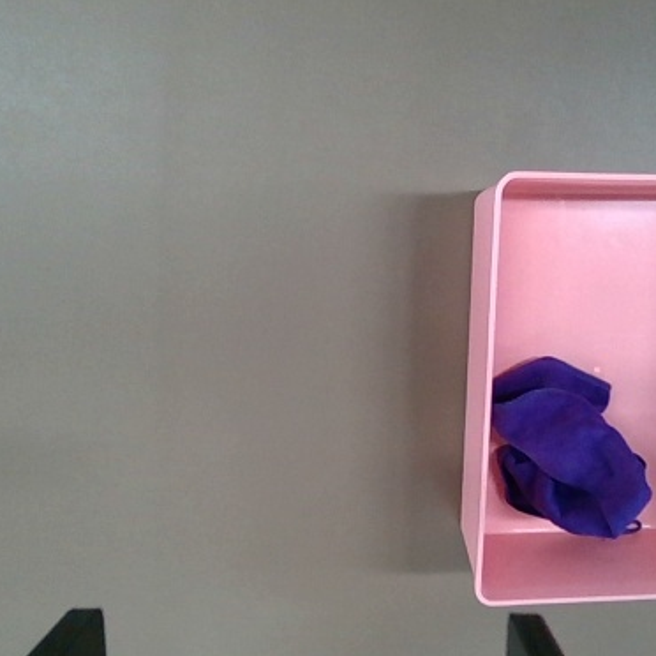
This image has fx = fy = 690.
[request] From which side should air be blown at the cloth at x=565, y=452 to move it away from the photo's middle, left or right? Return JSON.
[reply] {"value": "left"}
[request] A crop window starts centred on the image; to bring it closer to the cloth at x=565, y=452, should it slide right or left? Return JSON.
[reply] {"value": "right"}
